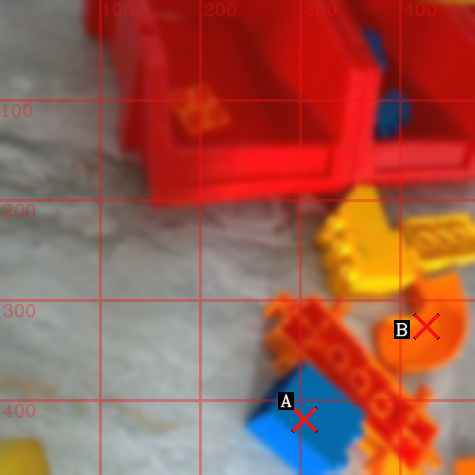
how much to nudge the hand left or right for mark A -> My estimate is 1.1cm to the right.
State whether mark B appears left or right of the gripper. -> My answer: right.
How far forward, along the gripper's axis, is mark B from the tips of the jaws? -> It's 17.5cm.
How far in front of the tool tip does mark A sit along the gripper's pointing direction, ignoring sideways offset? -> Around 9.1cm forward.
